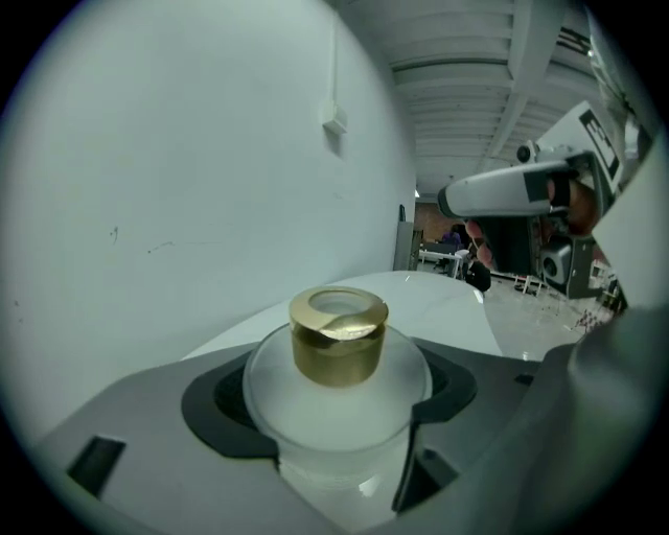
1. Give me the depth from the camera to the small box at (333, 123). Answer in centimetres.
Roughly 40cm
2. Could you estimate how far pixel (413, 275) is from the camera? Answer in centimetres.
Roughly 75cm
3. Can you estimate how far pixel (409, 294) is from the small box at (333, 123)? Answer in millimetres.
Roughly 620mm
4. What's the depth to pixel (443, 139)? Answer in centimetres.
Roughly 190cm
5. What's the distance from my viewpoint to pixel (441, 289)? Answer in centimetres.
Roughly 56cm
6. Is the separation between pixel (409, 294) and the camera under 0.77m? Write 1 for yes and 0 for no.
1
